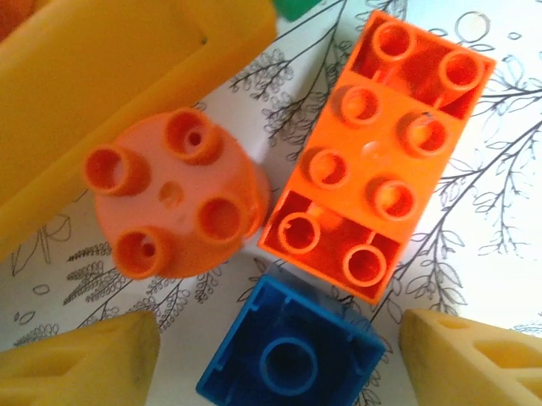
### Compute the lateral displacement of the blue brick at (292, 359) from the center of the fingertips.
0.3cm right, approximately.

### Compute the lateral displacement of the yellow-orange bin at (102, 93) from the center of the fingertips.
3.5cm left, approximately.

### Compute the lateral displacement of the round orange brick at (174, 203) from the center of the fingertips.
2.0cm left, approximately.

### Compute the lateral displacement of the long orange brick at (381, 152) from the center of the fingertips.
2.3cm right, approximately.

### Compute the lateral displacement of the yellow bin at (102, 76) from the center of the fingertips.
3.4cm left, approximately.

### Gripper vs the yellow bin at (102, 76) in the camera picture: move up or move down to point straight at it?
The gripper should go up.

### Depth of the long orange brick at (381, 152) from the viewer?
About 7.6cm.

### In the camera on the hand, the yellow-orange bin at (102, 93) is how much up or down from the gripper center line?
Target offset 6.3cm up.

